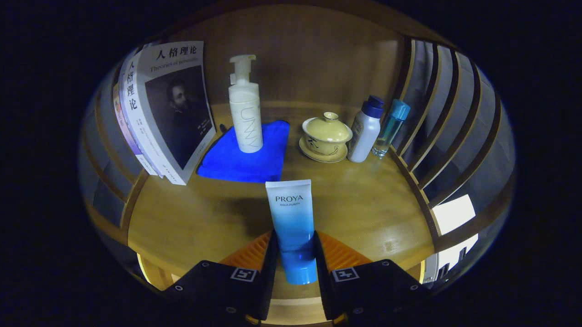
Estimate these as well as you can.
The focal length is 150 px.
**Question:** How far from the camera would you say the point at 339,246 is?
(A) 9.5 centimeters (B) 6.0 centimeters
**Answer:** A

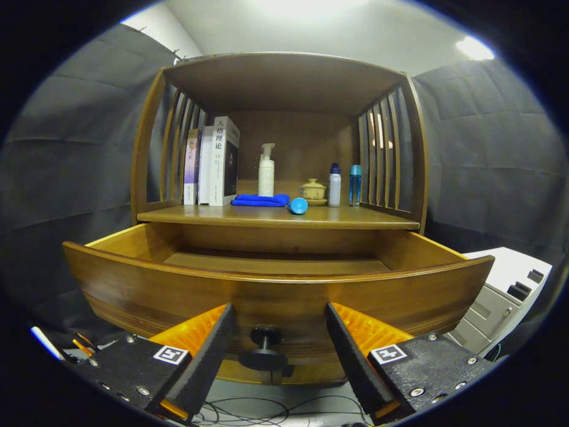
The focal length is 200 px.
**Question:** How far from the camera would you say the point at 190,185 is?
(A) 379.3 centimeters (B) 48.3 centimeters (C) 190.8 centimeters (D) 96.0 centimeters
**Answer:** B

